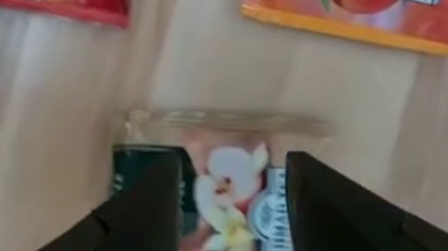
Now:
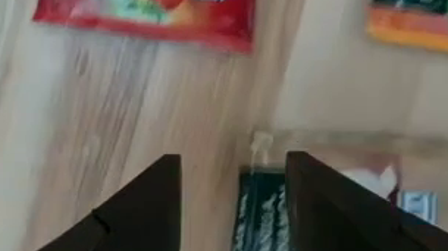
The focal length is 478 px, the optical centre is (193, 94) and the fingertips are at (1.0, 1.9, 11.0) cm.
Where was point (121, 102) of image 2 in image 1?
out of view
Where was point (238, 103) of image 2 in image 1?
[113, 80]
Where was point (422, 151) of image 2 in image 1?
[291, 130]
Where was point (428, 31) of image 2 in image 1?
[299, 12]
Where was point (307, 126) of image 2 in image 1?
[183, 104]
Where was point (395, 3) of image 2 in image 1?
out of view
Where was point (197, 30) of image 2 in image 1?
[70, 2]
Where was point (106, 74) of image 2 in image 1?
out of view
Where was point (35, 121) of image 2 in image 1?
out of view
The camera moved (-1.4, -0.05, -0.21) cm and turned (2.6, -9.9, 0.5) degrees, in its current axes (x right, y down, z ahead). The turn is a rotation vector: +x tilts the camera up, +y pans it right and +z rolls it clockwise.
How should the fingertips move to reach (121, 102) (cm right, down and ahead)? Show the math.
In image 1: out of view, so can't triangulate
Depth ≈ 16.5 cm
Right of the camera = (x - centre x) × depth / focal length = (121 - 193) × 16.5 / 478 = -2.5 cm
Down from the camera = (y - centre y) × depth / focal length = (102 - 94) × 16.5 / 478 = 0.3 cm
From the fingertips = (right, down, depth) - fingertips = (-2.5, 0.3, 16.5) - (1.0, 1.9, 11.0) = (-3.5, -1.6, 5.5) cm
Is that point where the fingertips would close? no
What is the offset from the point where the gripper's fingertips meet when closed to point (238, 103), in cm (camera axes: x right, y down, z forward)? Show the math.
In image 1: (113, 80)
Lens distortion: small
Without the rotation = (113, 80) rotated by (-2.6, 9.9, -0.5) degrees = (196, 102)
Shift in x = 196 - 238 = -42 px
Pixels from centre = 196 - 193 = 3 px
Depth = (focal length × move right - pixels from centre × move ahead) / shift = (478 × (-1.4) - 3 × (-0.21)) / (-42) = (-669.2 - (-0.63)) / (-42) = -668.57 / (-42) = 15.9 cm
Right of the camera = (x - centre x) × depth / focal length = (238 - 193) × 15.9 / 478 = 1.5 cm
Down from the camera = (y - centre y) × depth / focal length = (103 - 94) × 15.9 / 478 = 0.3 cm
From the fingertips = (right, down, depth) - fingertips = (1.5, 0.3, 15.9) - (1.0, 1.9, 11.0) = (0.5, -1.6, 4.9) cm
Is that point where the fingertips would close? no
